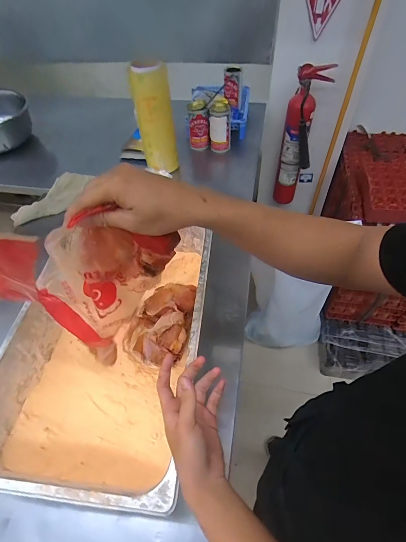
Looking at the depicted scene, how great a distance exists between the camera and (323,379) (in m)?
1.469

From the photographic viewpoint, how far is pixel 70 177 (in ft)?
3.327

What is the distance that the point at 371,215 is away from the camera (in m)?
1.146

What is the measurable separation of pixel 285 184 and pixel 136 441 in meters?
1.436

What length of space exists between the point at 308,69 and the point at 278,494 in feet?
4.430

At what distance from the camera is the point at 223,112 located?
1.028m

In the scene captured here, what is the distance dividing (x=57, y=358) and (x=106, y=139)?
946mm

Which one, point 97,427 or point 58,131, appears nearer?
point 97,427

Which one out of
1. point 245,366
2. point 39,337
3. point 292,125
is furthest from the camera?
point 245,366

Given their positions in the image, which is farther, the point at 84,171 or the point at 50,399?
the point at 84,171

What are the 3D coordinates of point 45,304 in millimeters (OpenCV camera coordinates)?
(-219, 47, 420)

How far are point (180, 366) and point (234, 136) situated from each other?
0.879m

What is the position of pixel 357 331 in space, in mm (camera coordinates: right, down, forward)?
(748, 293, 1461)

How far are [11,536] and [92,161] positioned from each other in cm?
121.2

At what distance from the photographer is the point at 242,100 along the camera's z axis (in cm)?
133.4

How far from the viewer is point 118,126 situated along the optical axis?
1199 millimetres

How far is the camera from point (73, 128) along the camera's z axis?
1.224 metres

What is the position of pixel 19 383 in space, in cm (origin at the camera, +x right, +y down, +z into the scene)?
(-32.7, 20.0, 53.8)

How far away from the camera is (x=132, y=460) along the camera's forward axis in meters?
0.481

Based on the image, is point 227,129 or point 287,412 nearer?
point 227,129

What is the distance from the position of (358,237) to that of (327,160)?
1453mm

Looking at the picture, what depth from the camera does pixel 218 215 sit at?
0.333 meters

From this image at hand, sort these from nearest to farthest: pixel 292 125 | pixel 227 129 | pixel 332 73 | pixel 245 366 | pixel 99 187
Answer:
pixel 99 187 → pixel 227 129 → pixel 332 73 → pixel 292 125 → pixel 245 366
